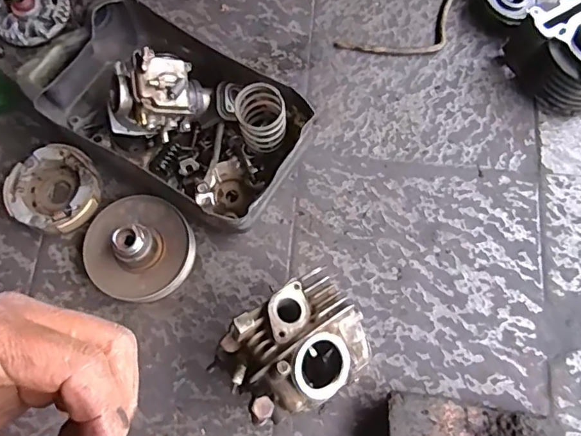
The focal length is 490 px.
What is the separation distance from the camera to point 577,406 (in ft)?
1.757

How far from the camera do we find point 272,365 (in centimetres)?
42.4

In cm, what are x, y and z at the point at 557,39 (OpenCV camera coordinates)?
(31.5, -21.1, 57.0)

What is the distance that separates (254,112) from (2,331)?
42.1 cm

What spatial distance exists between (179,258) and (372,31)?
1.302 ft

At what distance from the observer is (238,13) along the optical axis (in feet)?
2.241

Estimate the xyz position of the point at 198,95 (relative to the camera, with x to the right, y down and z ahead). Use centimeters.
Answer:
(-10.9, -14.5, 58.7)

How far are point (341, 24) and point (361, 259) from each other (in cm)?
32.8

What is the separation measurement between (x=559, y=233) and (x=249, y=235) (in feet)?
1.237

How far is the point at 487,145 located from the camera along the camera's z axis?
621 mm

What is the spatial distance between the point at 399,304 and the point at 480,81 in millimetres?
318

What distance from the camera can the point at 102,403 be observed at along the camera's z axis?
0.191 metres

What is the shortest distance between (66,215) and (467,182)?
0.486 meters

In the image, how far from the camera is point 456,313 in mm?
565

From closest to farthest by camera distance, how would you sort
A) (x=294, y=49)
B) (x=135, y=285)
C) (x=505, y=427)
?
(x=505, y=427)
(x=135, y=285)
(x=294, y=49)

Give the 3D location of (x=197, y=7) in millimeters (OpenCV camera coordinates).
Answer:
(-130, -294, 691)

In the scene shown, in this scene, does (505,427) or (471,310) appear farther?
(471,310)

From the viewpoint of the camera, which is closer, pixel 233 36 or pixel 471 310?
pixel 471 310

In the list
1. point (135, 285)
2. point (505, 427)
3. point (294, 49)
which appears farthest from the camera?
point (294, 49)

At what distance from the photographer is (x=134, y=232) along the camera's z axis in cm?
53.6

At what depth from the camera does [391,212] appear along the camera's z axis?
0.600m

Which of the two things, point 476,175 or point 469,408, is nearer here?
point 469,408

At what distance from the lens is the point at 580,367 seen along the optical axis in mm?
545
